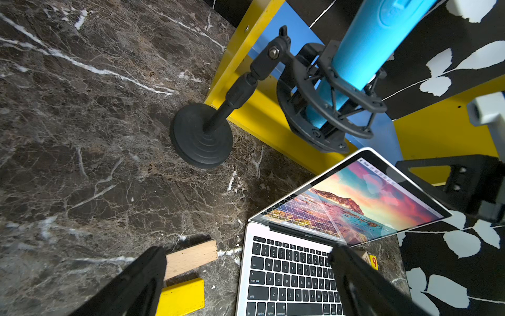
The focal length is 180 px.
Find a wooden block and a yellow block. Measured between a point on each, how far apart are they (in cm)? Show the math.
Wooden block: at (186, 259), depth ~ 22.6 cm
Yellow block: at (181, 297), depth ~ 21.0 cm
Gap across the image ~ 3.4 cm
Depth gap = 22.6 - 21.0 = 1.6 cm
Distance = sqrt(gap across the image**2 + depth gap**2) = sqrt(3.4**2 + 1.6**2) = 3.8 cm
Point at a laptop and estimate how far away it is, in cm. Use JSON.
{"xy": [360, 203], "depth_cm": 24.5}
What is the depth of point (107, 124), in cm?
23.5
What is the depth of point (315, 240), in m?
0.373
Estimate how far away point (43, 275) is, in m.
0.166
